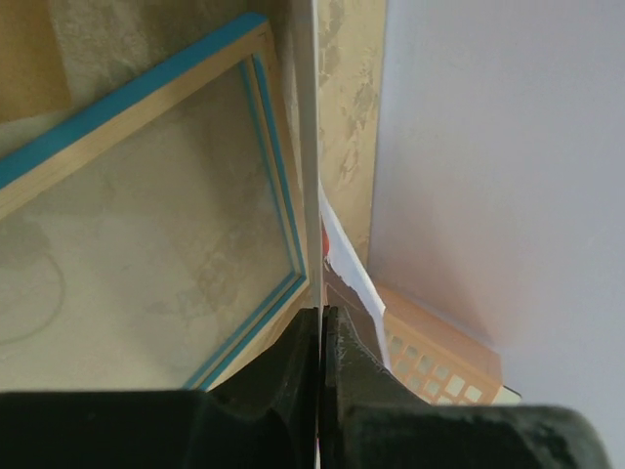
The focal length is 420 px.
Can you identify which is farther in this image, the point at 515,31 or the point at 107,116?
the point at 515,31

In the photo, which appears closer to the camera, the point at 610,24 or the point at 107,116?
the point at 107,116

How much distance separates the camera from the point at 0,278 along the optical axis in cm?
24.6

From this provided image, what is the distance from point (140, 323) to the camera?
355 mm

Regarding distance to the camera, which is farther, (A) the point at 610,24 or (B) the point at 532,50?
(B) the point at 532,50

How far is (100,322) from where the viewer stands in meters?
0.320

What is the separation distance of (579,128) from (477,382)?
289 mm

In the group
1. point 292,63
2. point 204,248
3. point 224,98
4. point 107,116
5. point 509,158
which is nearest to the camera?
point 107,116

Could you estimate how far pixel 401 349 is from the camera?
50.2 centimetres

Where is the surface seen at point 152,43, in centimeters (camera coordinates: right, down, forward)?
(-9.1, -10.9, 24.7)

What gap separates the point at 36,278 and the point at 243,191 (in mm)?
169

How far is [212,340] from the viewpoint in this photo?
460mm

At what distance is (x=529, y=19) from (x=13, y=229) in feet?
1.387

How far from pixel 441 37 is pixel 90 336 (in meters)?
0.422

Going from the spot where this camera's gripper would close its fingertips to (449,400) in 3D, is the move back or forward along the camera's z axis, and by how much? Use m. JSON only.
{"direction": "back", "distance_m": 0.116}

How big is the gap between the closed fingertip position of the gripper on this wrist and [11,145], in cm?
18.1

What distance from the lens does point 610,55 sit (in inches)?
13.29

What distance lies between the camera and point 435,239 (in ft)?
2.101

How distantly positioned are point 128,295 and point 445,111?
0.384m

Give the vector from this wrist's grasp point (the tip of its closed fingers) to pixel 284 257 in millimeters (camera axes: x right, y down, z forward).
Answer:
(-35, 1, 349)

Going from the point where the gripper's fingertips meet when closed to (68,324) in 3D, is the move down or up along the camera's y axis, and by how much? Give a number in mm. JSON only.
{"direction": "down", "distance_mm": 36}

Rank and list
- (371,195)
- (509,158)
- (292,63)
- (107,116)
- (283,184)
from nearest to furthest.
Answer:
(107,116) → (292,63) → (283,184) → (509,158) → (371,195)

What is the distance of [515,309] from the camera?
0.625 meters

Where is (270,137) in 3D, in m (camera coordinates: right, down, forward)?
(-0.036, -0.083, 0.364)

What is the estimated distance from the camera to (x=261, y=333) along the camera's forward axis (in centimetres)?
50.5

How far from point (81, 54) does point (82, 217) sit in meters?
0.096

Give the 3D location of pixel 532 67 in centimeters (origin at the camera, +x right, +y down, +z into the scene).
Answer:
(21.1, -15.9, 38.6)
